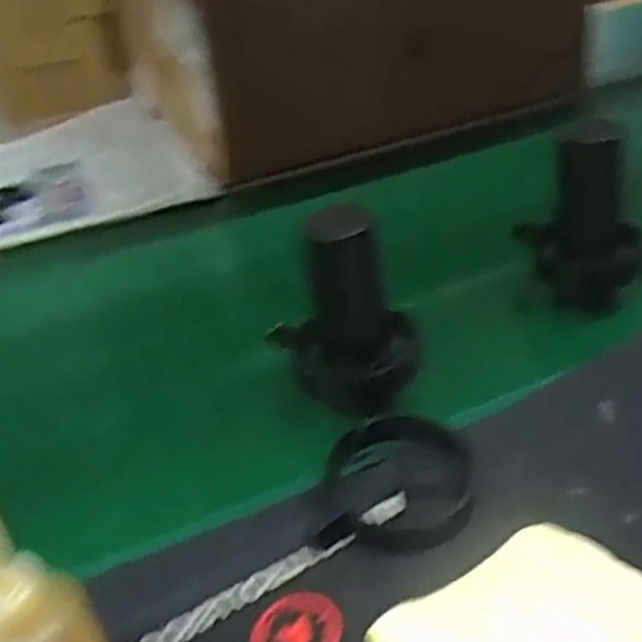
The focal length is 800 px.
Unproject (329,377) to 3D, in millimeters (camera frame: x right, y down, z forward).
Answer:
(6, 42, 603)

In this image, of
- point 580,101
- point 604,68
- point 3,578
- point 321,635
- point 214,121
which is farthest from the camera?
point 604,68

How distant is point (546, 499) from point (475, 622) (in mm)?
108

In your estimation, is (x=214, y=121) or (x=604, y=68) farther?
(x=604, y=68)

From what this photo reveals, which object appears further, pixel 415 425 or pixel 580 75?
pixel 580 75

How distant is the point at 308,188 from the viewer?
1031 mm

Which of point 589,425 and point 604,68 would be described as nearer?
point 589,425

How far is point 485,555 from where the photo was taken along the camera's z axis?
502 millimetres

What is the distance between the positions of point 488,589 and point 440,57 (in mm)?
758

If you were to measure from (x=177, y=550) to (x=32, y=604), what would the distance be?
165 mm

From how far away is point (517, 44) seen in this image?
957mm

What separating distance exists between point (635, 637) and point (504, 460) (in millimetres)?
141

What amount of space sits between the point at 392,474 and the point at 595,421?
0.16 metres

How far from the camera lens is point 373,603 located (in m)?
0.48

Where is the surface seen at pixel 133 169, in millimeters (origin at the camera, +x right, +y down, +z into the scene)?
(-267, -215, 1131)

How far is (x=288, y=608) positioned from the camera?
47.7 centimetres

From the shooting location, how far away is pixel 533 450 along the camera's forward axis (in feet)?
1.85

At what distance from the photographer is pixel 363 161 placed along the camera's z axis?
108.6 cm

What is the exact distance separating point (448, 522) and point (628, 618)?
0.381 feet

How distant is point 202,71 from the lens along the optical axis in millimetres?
1023

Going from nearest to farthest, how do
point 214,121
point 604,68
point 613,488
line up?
point 613,488 < point 214,121 < point 604,68

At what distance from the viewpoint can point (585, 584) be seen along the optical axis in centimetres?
47.6

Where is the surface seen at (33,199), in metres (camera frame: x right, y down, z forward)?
(-0.388, -0.165, 1.078)
